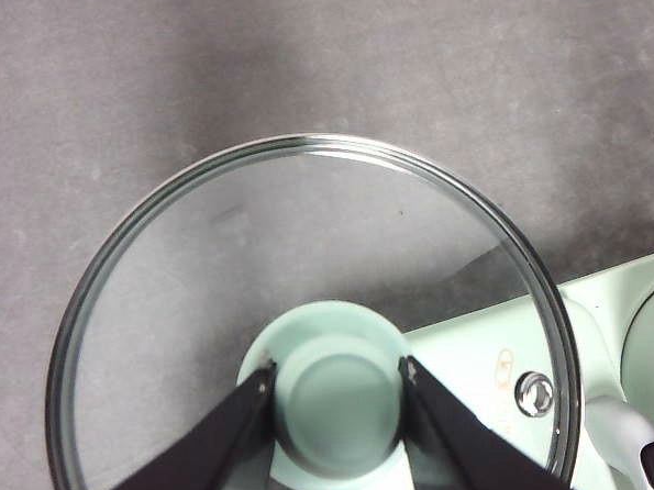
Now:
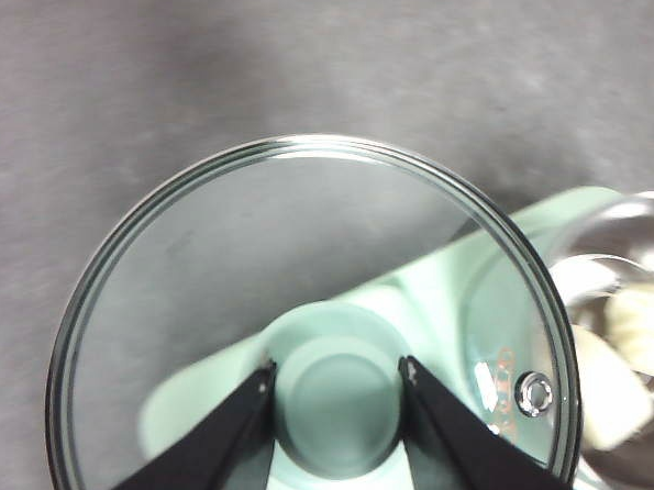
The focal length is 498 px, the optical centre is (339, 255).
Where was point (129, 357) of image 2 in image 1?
hidden
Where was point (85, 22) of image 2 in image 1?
[270, 15]
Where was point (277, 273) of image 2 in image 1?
[424, 273]
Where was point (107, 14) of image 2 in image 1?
[290, 9]
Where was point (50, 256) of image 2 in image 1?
[219, 231]
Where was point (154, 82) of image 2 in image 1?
[327, 79]
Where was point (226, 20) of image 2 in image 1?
[399, 26]
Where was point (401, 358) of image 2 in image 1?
on the gripper
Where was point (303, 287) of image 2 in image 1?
[450, 291]
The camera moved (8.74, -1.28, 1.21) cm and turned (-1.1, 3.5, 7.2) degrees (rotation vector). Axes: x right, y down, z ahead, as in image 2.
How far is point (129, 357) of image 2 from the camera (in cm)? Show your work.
Match in image 1: hidden, so can't triangulate
Depth by eye ≈ 34.3 cm
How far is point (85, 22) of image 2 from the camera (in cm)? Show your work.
Match in image 1: (270, 15)
Lens distortion: small
Without the rotation = (270, 15) rotated by (1.1, -3.5, -7.2) degrees = (207, 13)
Parallax in x = 207 - 85 = 122 px
Pixels from centre = 207 - 339 = -132 px
Depth = (focal length * move right - pixels from centre * move ahead) / parallax = (498 * 8.74 - (-132) * 1.21) / 122 = (4352.52 - (-159.72)) / 122 = 4512.24 / 122 = 37.0 cm
